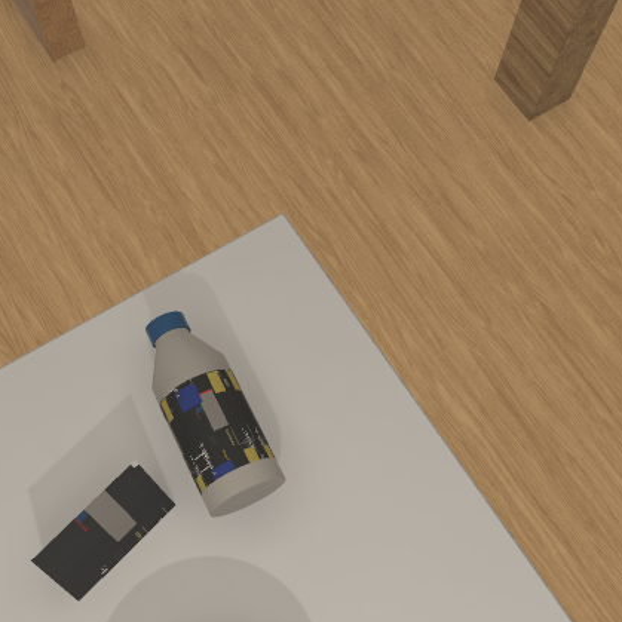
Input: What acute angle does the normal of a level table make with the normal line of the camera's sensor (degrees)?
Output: 24 deg
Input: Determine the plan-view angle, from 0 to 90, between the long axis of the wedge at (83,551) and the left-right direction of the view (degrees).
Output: 47 deg
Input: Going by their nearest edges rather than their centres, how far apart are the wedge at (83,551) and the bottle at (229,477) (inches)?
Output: 1.0 in
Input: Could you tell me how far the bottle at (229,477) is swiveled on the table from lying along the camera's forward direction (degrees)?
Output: 30 deg
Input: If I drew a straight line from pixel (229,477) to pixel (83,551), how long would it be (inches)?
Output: 4.4 in
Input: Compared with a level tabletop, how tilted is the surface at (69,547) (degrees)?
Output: 53 deg
